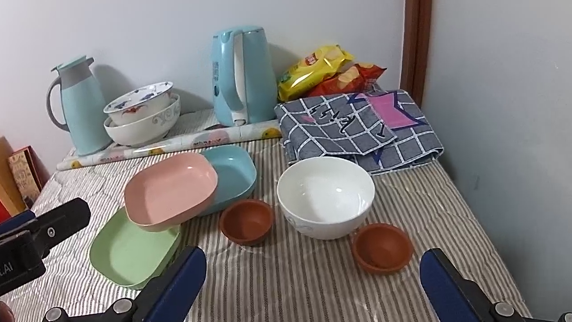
Compare the true physical dimensions of the brown bowl at (245, 222) and the white bowl at (325, 196). Which is smaller?
=> The brown bowl
How must the pink plate at (176, 188) translate in the camera frame (left/right, up/down, forward/back) to arrive where the blue plate at (236, 169) is?
=> Right: 7.8cm, up: 2.9cm, forward: 7.1cm
In terms of the image's left and right, which way does the white bowl at (325, 196) go to reach the pink plate at (176, 188)?
=> Left
